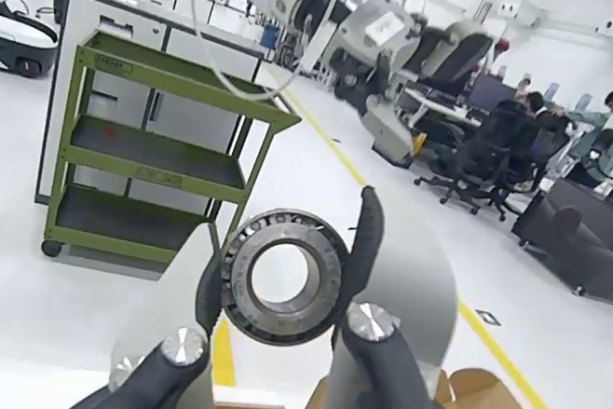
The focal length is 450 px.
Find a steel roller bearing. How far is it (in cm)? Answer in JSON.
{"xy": [324, 305], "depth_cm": 11.7}
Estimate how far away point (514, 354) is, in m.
1.978
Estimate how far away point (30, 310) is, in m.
1.340
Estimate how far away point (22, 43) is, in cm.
271.0
